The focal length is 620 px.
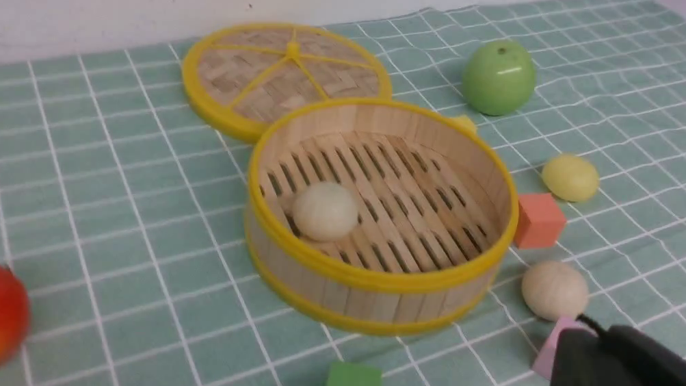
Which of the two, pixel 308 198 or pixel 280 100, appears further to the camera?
pixel 280 100

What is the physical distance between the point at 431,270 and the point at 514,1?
606 mm

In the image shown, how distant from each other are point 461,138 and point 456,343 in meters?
0.188

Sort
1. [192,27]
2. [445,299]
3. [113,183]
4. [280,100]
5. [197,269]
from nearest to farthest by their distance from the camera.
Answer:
[445,299] → [197,269] → [113,183] → [280,100] → [192,27]

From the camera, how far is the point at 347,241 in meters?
0.482

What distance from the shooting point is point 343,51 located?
701 millimetres

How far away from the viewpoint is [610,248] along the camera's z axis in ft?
1.843

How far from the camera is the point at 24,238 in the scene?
18.76 inches

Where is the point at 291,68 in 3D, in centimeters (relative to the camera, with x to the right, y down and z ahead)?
(-5.4, -12.8, 64.6)

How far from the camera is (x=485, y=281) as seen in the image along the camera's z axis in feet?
1.530

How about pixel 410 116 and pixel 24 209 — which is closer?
pixel 24 209

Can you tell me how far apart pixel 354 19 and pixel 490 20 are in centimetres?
20.2

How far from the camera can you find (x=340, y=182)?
537mm

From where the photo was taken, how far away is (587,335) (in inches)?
4.27

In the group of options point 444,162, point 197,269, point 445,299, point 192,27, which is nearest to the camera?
point 445,299

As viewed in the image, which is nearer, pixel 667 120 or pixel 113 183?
pixel 113 183

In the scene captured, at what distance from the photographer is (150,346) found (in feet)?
1.386

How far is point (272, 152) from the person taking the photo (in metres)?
0.533

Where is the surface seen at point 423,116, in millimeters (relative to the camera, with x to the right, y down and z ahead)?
(74, -70, 570)

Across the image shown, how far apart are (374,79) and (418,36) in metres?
0.174

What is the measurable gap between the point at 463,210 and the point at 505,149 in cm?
15.5

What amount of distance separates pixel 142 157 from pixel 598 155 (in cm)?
47.0

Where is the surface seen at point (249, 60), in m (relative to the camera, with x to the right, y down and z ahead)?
(-0.097, -0.138, 0.654)
